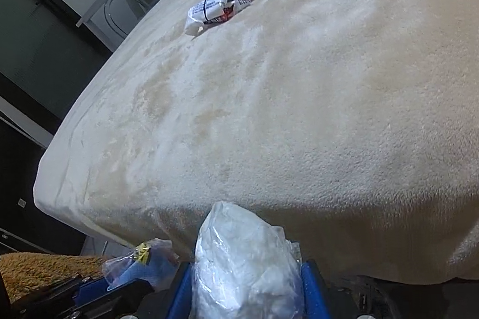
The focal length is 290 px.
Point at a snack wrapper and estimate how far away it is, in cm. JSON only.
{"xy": [226, 0], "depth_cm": 26.6}
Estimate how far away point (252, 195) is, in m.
0.192
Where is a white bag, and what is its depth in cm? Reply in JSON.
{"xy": [247, 289], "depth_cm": 9.1}
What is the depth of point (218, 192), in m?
0.208
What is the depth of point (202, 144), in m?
0.225
